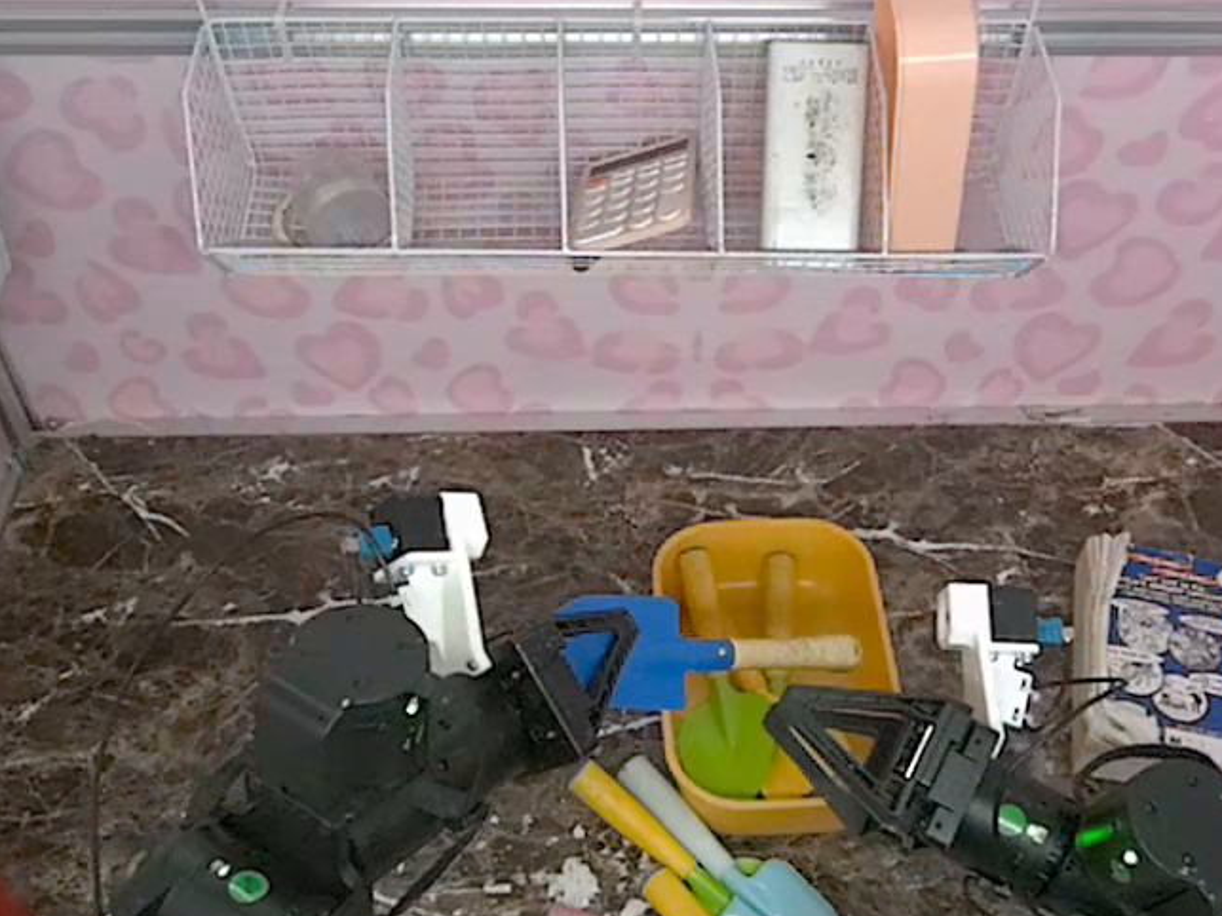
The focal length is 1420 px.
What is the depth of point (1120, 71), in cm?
102.6
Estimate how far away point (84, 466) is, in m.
1.22
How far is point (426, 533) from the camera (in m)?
0.68
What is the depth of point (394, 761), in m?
0.57
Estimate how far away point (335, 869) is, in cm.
57.3
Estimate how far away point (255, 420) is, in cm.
125.7
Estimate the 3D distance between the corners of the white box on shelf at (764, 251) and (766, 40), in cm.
13.8
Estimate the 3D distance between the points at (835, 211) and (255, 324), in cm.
51.9
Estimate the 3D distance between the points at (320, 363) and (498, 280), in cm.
18.5
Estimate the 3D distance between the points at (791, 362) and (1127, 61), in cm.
35.8
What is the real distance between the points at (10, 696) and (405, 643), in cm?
62.5
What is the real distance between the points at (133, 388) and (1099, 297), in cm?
83.2
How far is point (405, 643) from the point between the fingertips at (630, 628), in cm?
19.0
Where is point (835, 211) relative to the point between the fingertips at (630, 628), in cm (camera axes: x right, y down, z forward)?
13.8, -26.6, 21.3
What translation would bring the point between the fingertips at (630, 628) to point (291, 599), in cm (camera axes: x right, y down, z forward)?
-26.6, 0.1, 38.4
